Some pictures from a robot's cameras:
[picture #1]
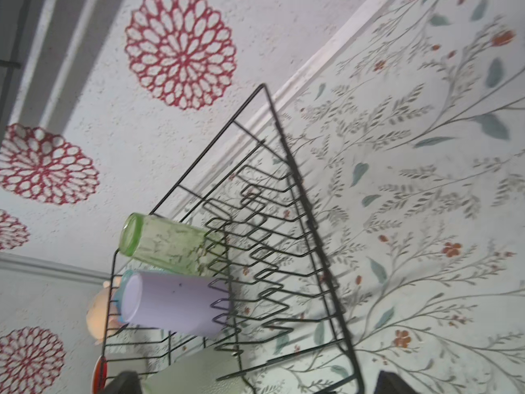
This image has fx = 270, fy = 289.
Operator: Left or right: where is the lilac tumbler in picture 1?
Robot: Left.
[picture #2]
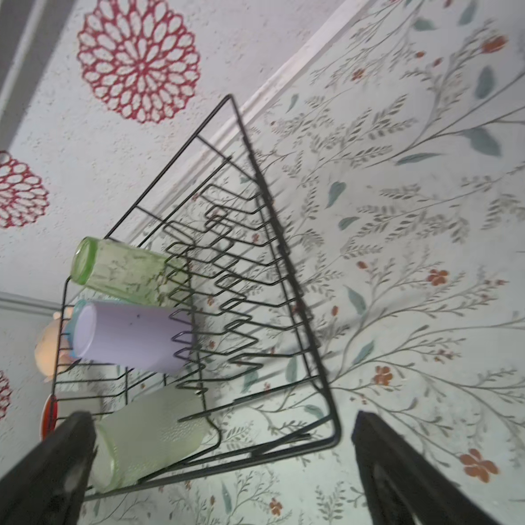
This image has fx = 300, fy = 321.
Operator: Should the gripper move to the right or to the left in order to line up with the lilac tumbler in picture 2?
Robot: Left.
